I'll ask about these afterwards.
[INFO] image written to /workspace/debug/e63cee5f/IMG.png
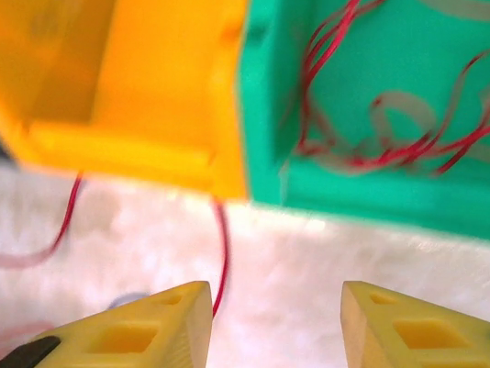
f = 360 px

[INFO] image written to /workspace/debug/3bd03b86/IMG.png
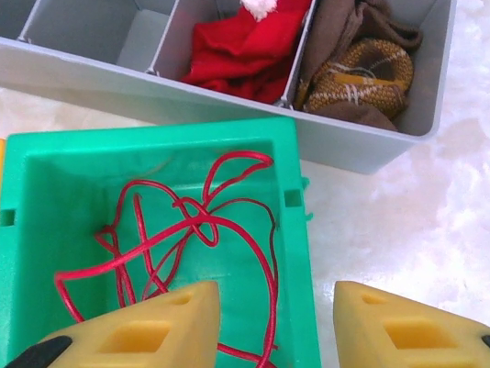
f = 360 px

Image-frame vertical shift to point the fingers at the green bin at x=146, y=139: Up.
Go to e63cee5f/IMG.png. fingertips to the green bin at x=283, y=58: Right by 3mm, then up by 49mm, then forward by 70mm.
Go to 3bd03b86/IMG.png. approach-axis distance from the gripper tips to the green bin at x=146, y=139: 70mm.
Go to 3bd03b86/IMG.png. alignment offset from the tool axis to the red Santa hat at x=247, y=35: Left by 14mm, then up by 51mm.
